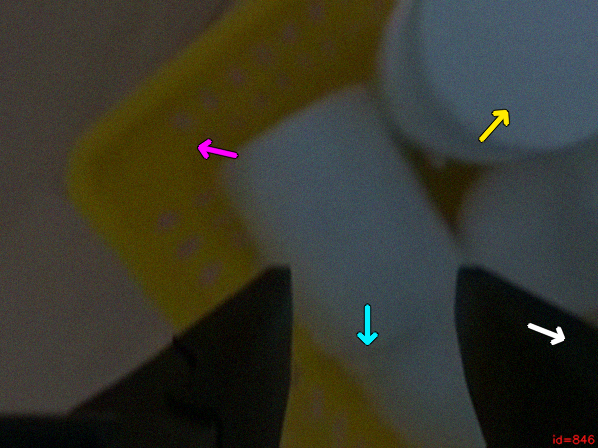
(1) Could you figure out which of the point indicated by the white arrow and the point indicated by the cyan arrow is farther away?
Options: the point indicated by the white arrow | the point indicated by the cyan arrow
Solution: the point indicated by the cyan arrow
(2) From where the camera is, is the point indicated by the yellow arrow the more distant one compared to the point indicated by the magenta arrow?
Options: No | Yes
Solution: No
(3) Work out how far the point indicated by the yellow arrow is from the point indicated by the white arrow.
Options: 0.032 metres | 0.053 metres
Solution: 0.032 metres
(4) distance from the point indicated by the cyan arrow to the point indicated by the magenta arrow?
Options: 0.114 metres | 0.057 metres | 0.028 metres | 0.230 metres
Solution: 0.057 metres
